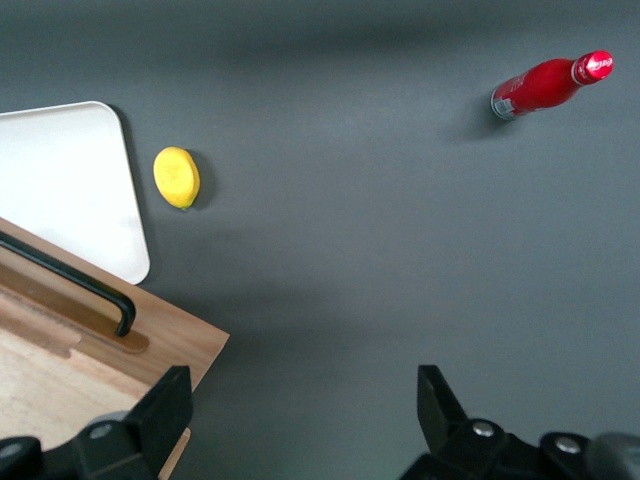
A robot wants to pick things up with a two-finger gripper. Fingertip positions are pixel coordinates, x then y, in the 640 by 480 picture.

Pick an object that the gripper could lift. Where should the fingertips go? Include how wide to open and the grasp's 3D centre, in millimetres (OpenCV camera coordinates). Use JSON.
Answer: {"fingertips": [[149, 169], [206, 156]], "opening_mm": 85, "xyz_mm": [-209, -111, 549]}

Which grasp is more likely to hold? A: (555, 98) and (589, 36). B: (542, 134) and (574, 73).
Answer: A

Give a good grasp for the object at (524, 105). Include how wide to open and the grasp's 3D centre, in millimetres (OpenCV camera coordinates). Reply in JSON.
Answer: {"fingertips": [[566, 52], [578, 100]], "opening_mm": 51, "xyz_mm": [257, -170, 396]}

